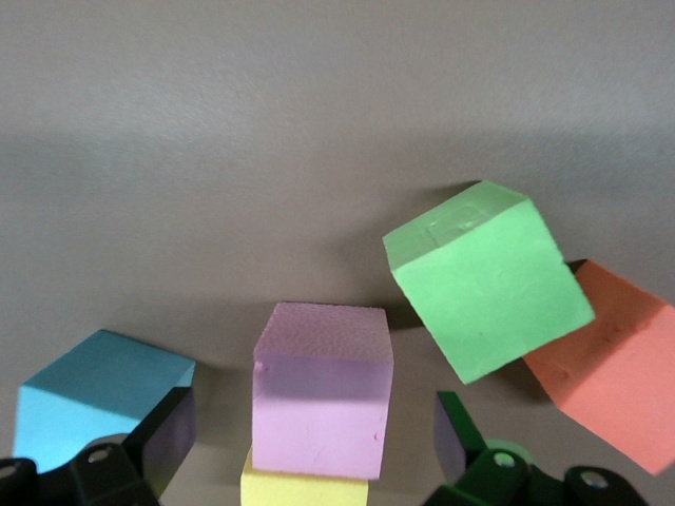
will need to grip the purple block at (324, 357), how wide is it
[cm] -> 5.8cm.
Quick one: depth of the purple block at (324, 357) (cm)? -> 17.2cm.
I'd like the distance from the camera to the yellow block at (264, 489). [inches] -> 7.5in.
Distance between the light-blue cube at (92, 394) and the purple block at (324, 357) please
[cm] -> 11.6cm.
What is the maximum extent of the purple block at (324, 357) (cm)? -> 8.2cm.
